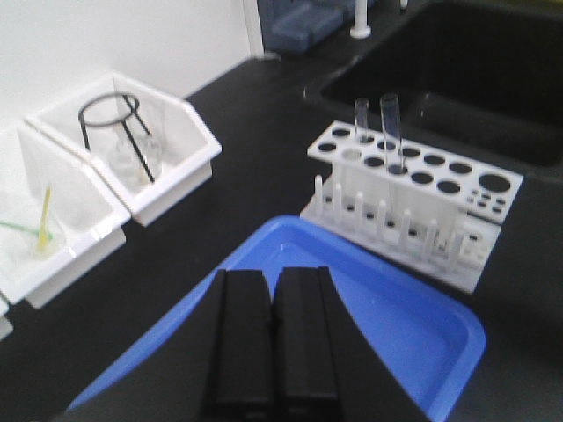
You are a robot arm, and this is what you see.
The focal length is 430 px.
> Which is the far one, the dark sink @ (466,79) or the blue tray @ (387,308)?
The dark sink.
> Depth estimate for the white rack @ (413,188), please.
Roughly 17.8 inches.
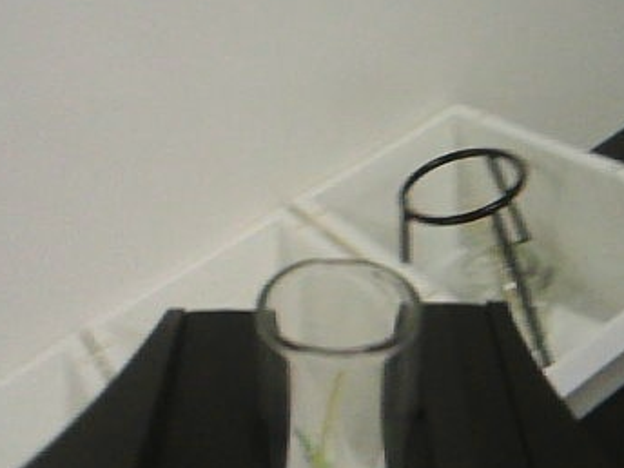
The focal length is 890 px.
> Which is the far one, the test tube @ (334,463) or point (595,46)?
Point (595,46).
> Depth estimate for point (222,46), please.
Roughly 23.0 inches.
